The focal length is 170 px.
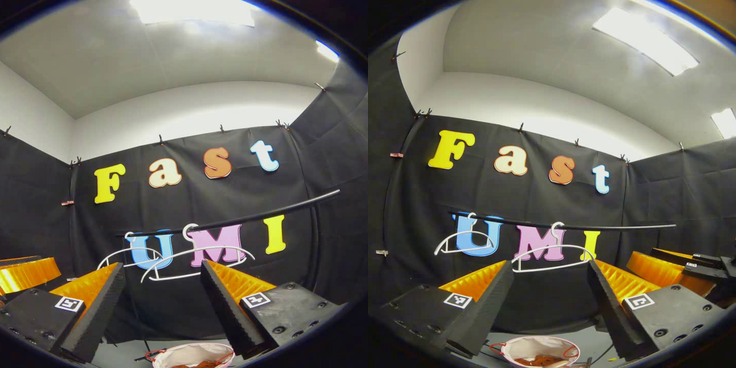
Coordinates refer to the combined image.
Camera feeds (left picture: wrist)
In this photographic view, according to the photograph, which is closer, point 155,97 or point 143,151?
point 143,151

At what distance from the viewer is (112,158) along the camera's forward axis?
4.082ft

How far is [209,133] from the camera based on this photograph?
1.29m

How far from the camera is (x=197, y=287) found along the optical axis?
2.731 feet

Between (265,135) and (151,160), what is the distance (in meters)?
1.01

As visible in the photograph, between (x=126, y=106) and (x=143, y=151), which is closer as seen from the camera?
(x=143, y=151)

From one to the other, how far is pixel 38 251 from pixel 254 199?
157.7 centimetres

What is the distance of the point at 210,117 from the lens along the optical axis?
1.78 m

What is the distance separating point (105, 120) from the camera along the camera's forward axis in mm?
1913

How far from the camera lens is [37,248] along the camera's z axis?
0.69 m

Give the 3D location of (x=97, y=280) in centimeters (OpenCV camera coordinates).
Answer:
(-7.1, 9.6, 10.2)

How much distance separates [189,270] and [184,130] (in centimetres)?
153.3

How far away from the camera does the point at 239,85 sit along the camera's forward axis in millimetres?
2047

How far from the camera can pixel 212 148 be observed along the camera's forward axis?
122.2 cm

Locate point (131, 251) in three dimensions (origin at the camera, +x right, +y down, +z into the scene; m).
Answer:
(-0.334, 0.518, 0.954)

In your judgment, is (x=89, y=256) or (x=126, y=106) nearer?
(x=89, y=256)

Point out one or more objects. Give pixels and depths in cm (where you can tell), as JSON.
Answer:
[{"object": "hamper", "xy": [188, 348]}, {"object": "rail", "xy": [265, 214], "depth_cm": 36.0}]

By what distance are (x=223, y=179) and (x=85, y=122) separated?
216.9 centimetres
